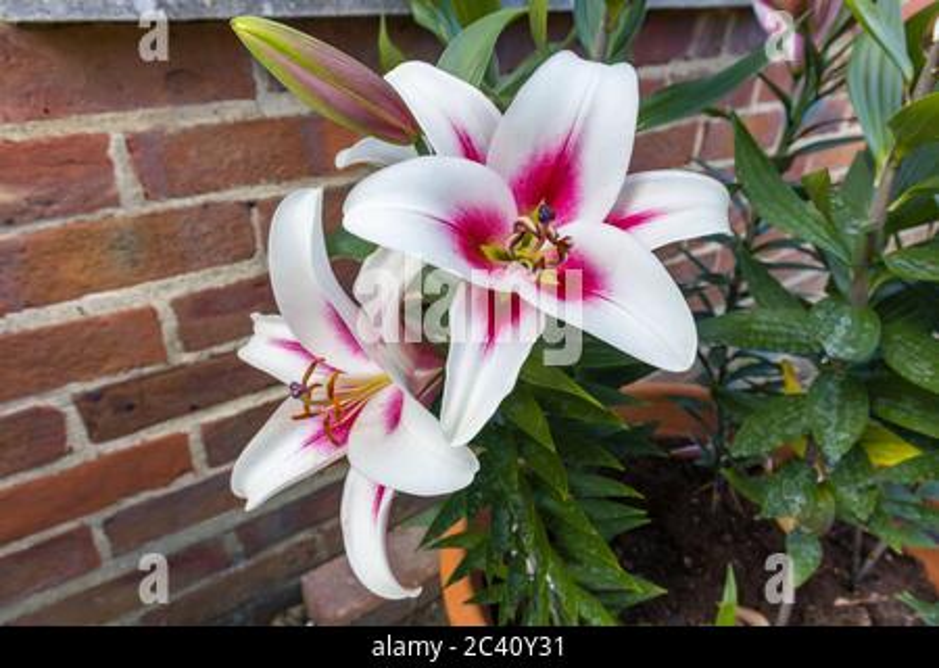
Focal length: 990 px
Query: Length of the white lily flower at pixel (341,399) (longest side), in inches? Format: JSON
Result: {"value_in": 7.6}
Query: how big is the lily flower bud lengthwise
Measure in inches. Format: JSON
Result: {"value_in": 3.8}
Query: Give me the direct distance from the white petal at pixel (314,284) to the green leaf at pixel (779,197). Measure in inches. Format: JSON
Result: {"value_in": 9.8}
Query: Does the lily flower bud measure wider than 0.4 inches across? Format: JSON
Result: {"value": true}
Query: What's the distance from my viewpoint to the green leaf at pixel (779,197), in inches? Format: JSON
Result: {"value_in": 20.3}
